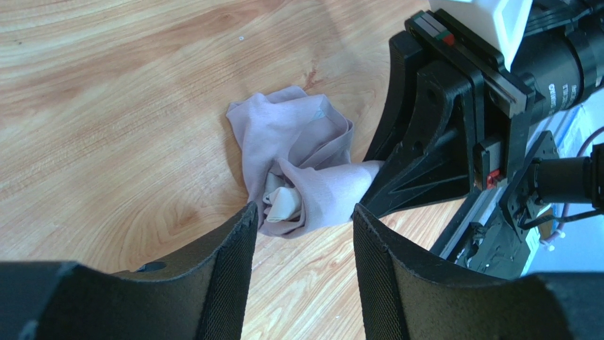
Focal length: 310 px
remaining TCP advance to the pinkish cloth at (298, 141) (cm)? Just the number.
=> 7.7
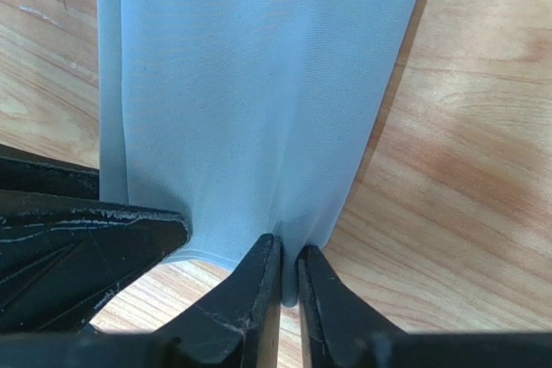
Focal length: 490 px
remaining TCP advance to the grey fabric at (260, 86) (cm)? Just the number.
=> 2.9
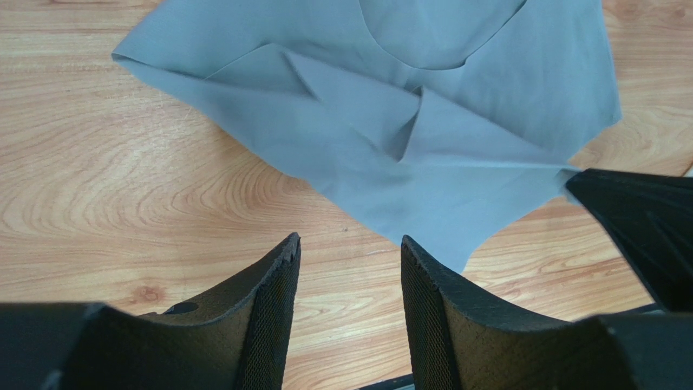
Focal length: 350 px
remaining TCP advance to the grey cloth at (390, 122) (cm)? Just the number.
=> 7.2
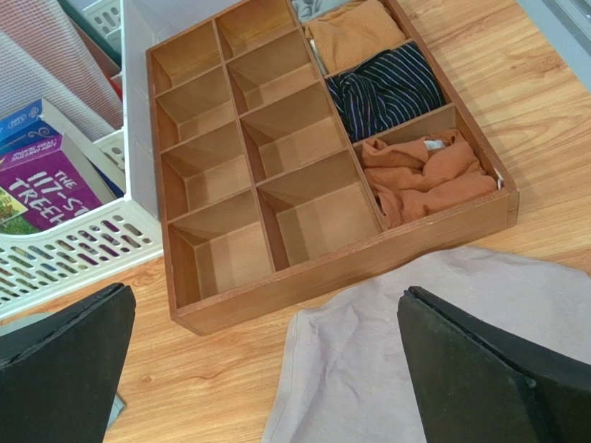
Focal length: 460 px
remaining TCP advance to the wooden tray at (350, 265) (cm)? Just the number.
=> 11.8
